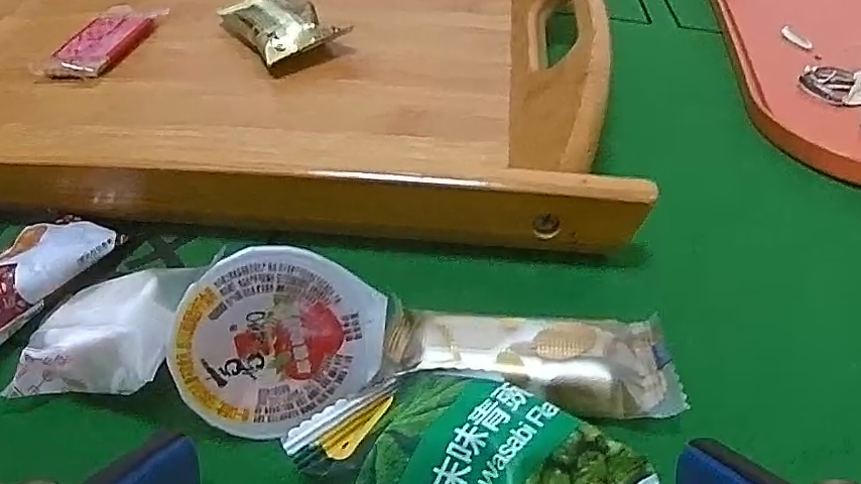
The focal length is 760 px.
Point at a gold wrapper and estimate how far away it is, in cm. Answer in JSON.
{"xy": [280, 25], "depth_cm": 31.8}
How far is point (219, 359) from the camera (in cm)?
16.6
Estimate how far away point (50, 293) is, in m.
0.204
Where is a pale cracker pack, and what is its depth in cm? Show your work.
Pixel: (557, 356)
Edges: (392, 360), (674, 371)
Apparent span = sqrt((674 - 392)^2 + (371 - 360)^2) = 282 px
Physical span ≈ 7.2 cm
Distance = focal length * physical span / apparent span = 760 * 7.2 / 282 = 19.4 cm
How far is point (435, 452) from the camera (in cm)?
15.2
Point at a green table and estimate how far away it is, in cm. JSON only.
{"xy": [808, 321], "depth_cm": 21.6}
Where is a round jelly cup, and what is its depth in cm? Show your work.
Pixel: (280, 342)
Edges: (178, 387), (367, 284)
Apparent span = sqrt((367 - 178)^2 + (387 - 284)^2) = 215 px
Physical span ≈ 5.1 cm
Distance = focal length * physical span / apparent span = 760 * 5.1 / 215 = 18.0 cm
